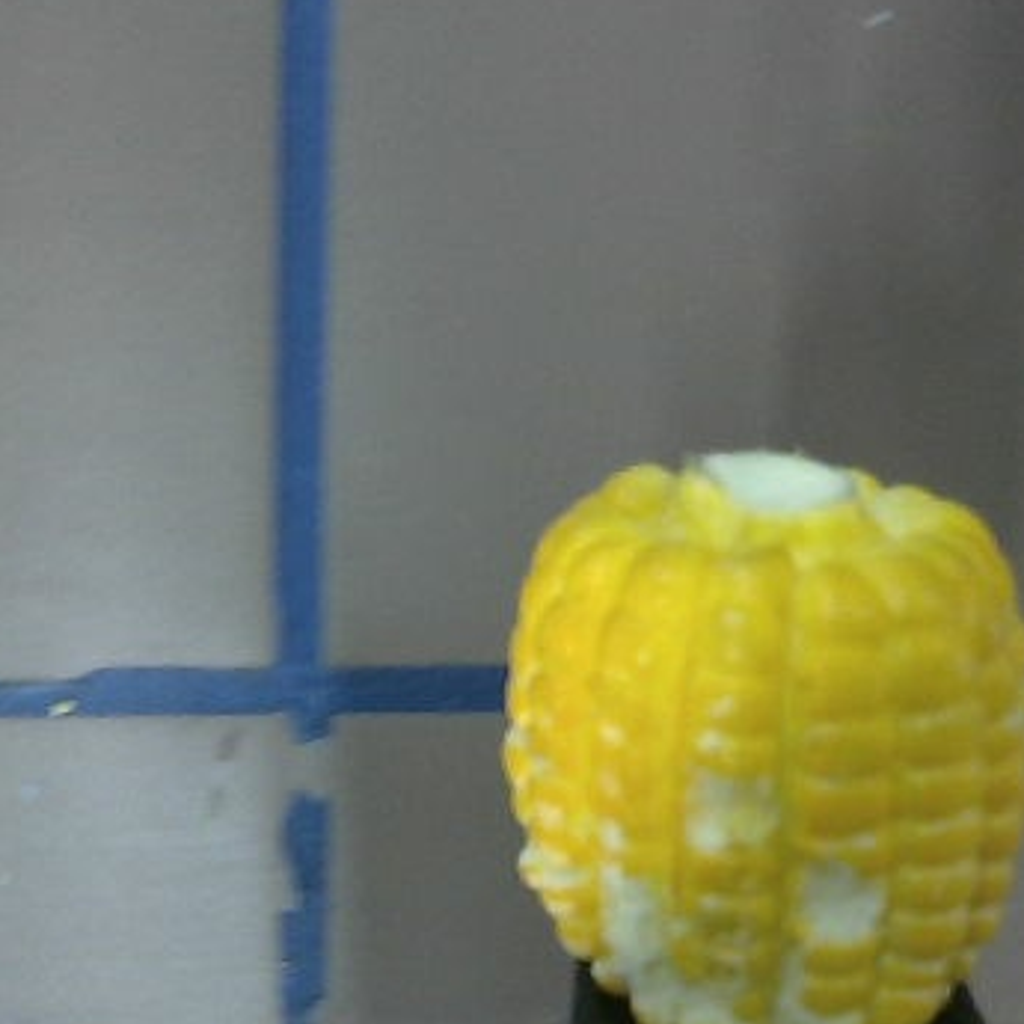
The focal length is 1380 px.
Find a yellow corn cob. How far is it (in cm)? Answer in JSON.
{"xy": [773, 696], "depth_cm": 11.7}
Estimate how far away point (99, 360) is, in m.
0.274
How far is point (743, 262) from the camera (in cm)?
27.8
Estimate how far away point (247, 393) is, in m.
0.276
